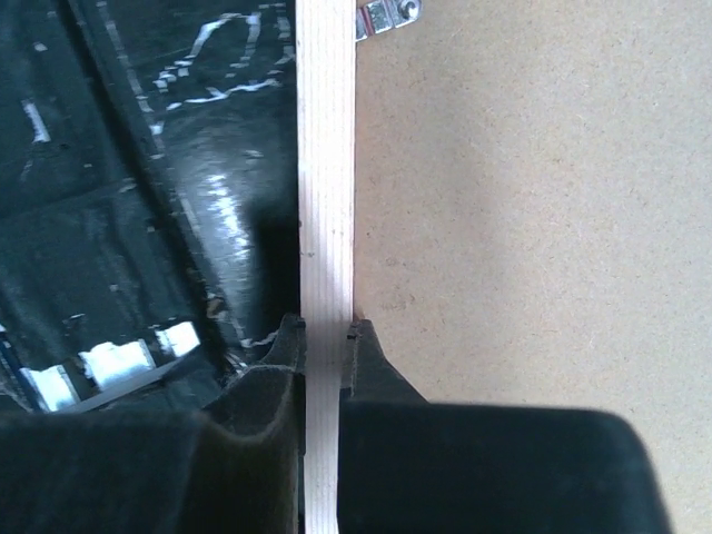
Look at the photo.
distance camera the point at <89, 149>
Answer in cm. It's 14.7 centimetres away.
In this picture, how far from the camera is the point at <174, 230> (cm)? 15.5 centimetres, roughly.
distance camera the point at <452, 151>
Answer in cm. It's about 14.8 centimetres away.
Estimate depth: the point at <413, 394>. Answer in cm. Roughly 8.7 centimetres.
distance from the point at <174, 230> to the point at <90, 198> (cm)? roughly 2.7 centimetres
